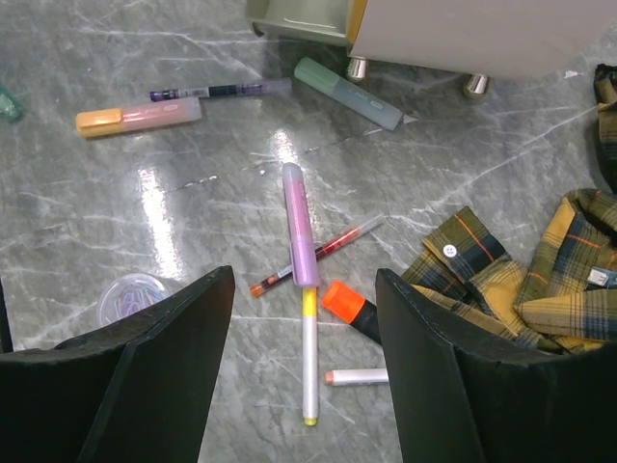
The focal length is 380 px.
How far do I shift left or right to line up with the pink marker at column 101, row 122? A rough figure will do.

left by 20 centimetres

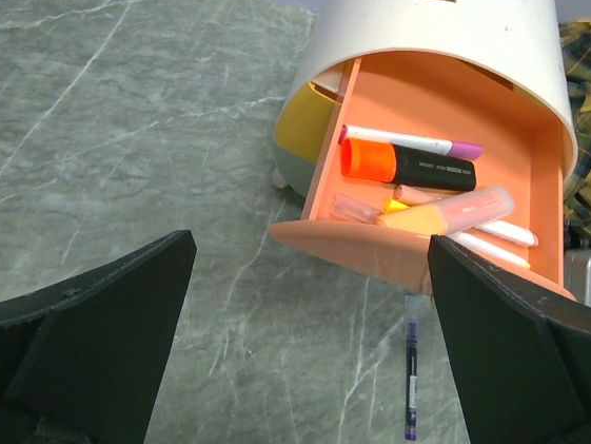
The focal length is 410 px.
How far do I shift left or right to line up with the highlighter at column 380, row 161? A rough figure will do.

right by 4 centimetres

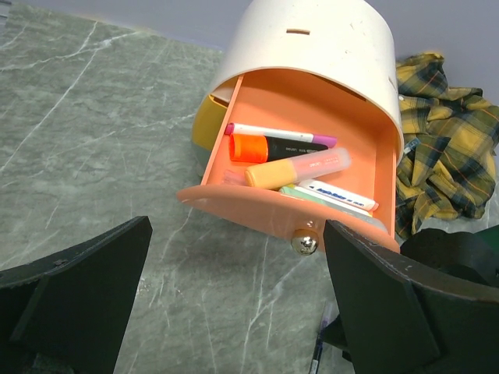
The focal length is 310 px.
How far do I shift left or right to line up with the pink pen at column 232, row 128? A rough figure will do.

left by 1 centimetre

